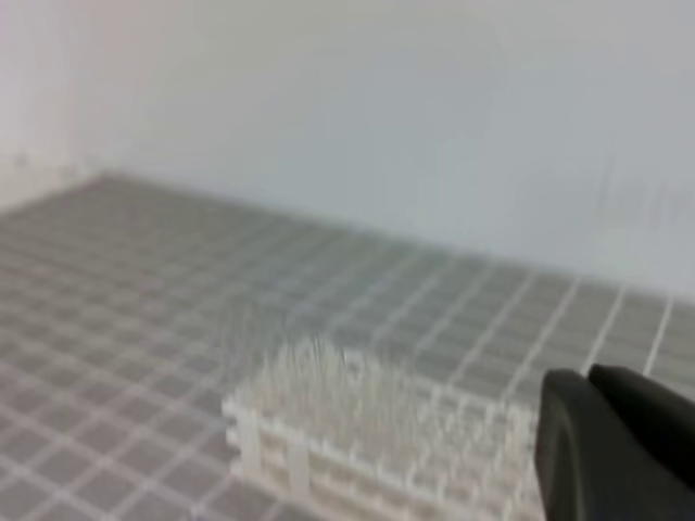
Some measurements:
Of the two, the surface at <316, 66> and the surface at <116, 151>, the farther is the surface at <116, 151>.
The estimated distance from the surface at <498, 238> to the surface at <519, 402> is 28.3 cm.
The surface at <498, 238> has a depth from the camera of 79.6 cm.
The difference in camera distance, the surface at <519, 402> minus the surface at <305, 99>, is -29.9 cm.
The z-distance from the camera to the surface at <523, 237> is 77.8 cm.
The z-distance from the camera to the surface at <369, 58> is 78.6 cm.
